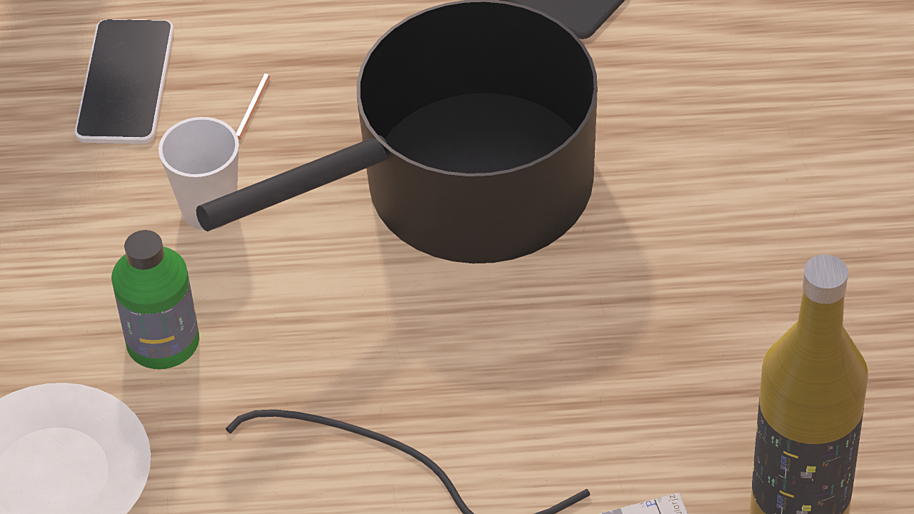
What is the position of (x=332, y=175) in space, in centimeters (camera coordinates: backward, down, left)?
(-212.3, -6.5, 10.0)

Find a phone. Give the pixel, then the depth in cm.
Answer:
(124,81), 234.6 cm

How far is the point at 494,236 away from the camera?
2.18m

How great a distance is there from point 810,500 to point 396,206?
1.487 feet

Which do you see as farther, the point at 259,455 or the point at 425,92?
the point at 425,92

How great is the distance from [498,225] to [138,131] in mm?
352

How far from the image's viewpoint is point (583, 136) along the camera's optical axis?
215.8 cm

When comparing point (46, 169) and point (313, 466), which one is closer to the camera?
point (313, 466)

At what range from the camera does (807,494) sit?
6.389 ft

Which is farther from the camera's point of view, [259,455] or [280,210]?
[280,210]

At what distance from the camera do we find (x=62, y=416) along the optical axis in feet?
6.94

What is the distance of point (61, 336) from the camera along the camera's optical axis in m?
2.18

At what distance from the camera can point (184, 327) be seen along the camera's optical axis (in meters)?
2.13

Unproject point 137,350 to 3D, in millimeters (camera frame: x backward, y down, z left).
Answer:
(-2140, 76, 260)

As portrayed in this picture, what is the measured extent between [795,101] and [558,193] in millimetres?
267

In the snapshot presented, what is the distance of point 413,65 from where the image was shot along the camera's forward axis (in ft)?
7.46

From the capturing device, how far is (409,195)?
216.7 centimetres

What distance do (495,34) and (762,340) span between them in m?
0.36
